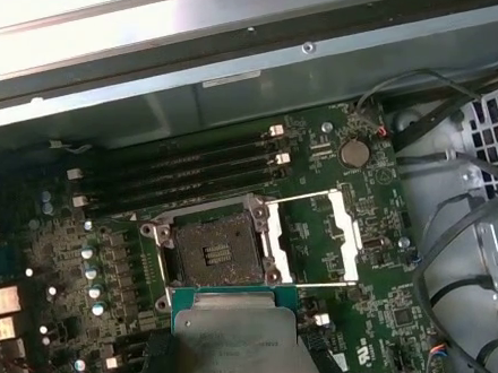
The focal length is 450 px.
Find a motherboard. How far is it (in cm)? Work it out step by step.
Location: (288, 198)
Endpoints: (23, 307), (413, 243)
Apparent span = sqrt((413 - 23)^2 + (307 - 243)^2) = 395 px
True span: about 28.2 cm
Distance = focal length * true span / apparent span = 450 * 28.2 / 395 = 32.1 cm
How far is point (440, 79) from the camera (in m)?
0.303
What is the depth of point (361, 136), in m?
0.333
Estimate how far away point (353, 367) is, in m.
0.320
